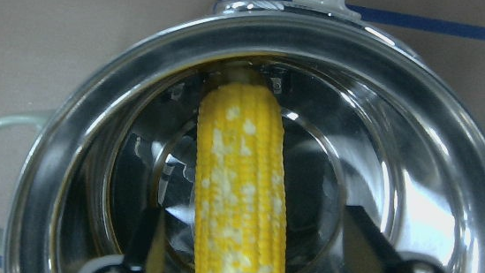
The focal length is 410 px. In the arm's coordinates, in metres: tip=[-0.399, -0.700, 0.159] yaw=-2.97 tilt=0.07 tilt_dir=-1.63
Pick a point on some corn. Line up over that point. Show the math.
Corn: pixel (239, 242)
Going straight down, the gripper lands at: (242, 182)
Error right in the image ~ -0.002 m
Error up in the image ~ -0.032 m
Image right, in the arm's axes = (cos(yaw), sin(yaw)) = (cos(-2.97), sin(-2.97)) = (-0.985, -0.171)
Image up, in the arm's axes = (-sin(yaw), cos(yaw)) = (0.171, -0.985)
Move = error right * image right + error up * image up = -0.002 * (-0.985, -0.171) + (-0.032) * (0.171, -0.985) = (-0.004, 0.032) m
New position = tip + move = (-0.399, -0.700) + (-0.004, 0.032) = (-0.403, -0.668) m
Length of the move = sqrt((-0.004)**2 + 0.032**2) = 0.032 m
Lined up before the move (within 0.02 m)? 0.032 >= 0.02, so no
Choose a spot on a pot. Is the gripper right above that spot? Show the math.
Pot: pixel (381, 139)
Going straight down, the gripper lands at: (242, 182)
Error right in the image ~ 0.086 m
Error up in the image ~ 0.015 m
Image right, in the arm's axes = (cos(yaw), sin(yaw)) = (cos(-2.97), sin(-2.97)) = (-0.985, -0.171)
Image up, in the arm's axes = (-sin(yaw), cos(yaw)) = (0.171, -0.985)
Move = error right * image right + error up * image up = 0.086 * (-0.985, -0.171) + 0.015 * (0.171, -0.985) = (-0.082, -0.029) m
New position = tip + move = (-0.399, -0.700) + (-0.082, -0.029) = (-0.481, -0.729) m
Length of the move = sqrt((-0.082)**2 + (-0.029)**2) = 0.087 m
Lined up (within 0.02 m)? 0.087 >= 0.02, so no
